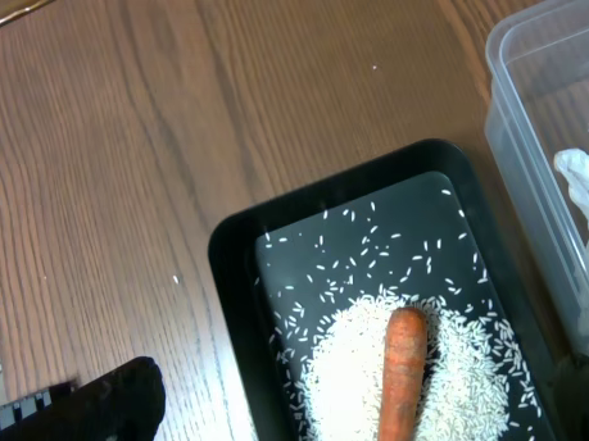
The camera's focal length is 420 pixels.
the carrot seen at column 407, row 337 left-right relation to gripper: right
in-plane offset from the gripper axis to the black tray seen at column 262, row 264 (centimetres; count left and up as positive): 7.0, -9.1
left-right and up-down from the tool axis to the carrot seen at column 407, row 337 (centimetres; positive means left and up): -3.4, -10.6
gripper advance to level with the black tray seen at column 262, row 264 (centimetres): 20.4
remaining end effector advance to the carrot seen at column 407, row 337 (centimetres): 13.9
